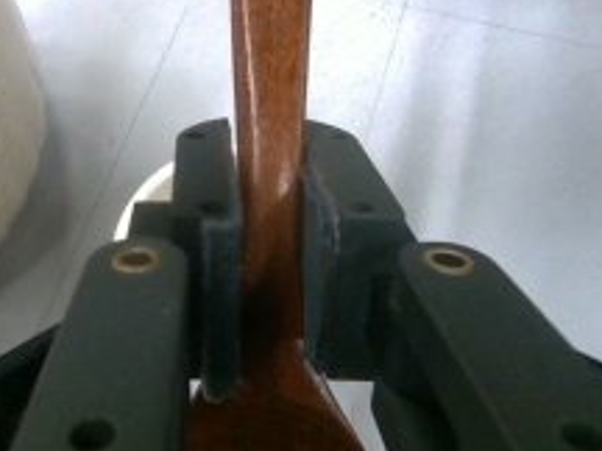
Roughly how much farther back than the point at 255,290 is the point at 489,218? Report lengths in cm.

13.3cm

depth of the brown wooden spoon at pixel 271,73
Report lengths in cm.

9.5cm

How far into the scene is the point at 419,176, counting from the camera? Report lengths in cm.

23.8cm

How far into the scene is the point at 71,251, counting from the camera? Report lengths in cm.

22.0cm

